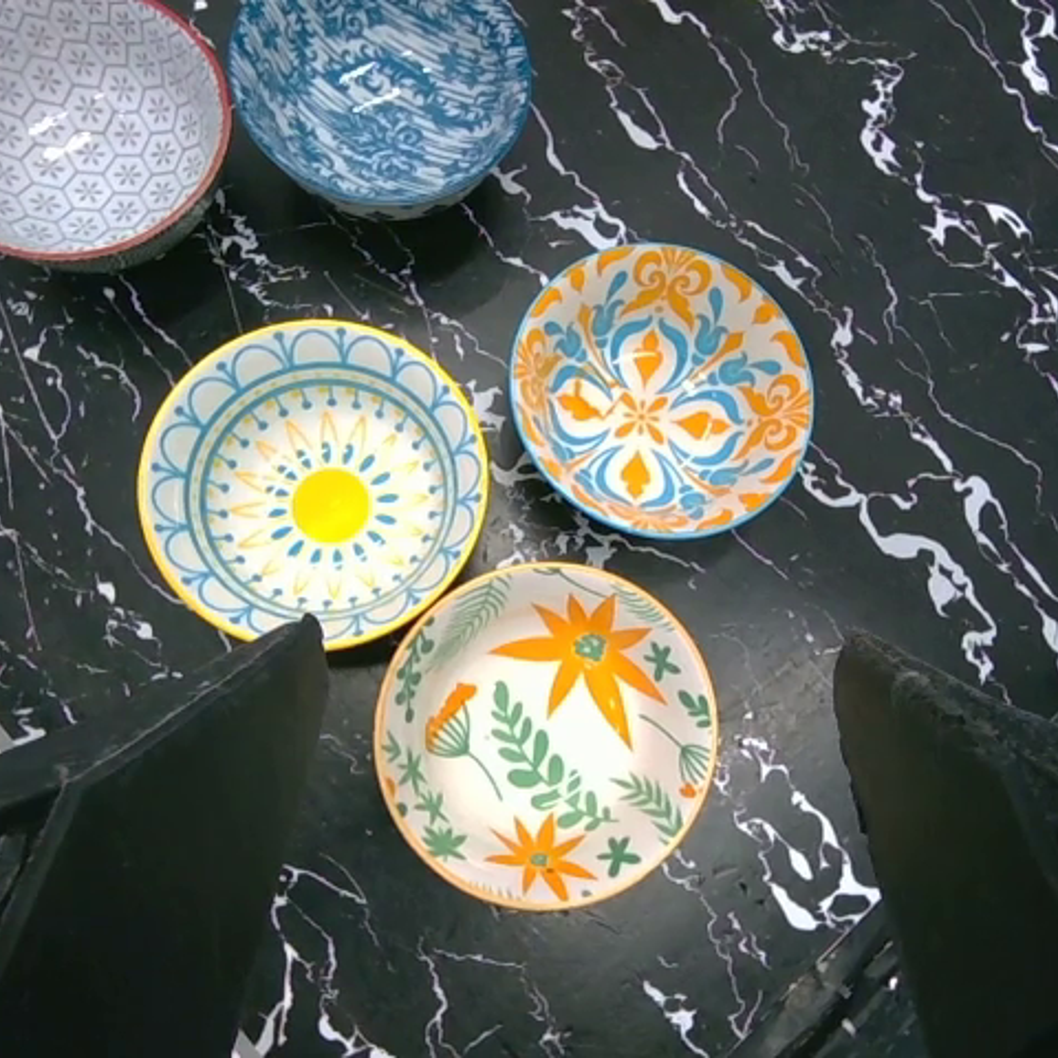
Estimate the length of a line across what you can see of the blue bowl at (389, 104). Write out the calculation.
True size ≈ 11.2 cm
Edges: (239, 110), (527, 110)
Apparent size = 527 − 239 = 288 px
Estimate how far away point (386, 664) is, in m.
0.35
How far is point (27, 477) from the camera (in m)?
0.35
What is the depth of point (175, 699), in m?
0.10
